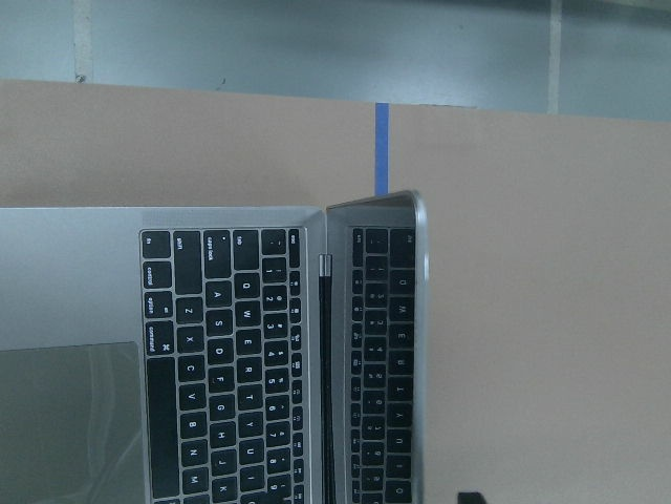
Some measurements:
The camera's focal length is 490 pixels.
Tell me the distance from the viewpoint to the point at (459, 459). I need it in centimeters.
40
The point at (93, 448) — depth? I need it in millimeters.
320
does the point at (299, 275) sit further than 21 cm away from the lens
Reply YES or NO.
YES
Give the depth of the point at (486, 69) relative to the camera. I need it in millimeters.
1310
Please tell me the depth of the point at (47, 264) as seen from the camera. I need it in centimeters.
31
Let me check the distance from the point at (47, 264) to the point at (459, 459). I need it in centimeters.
34
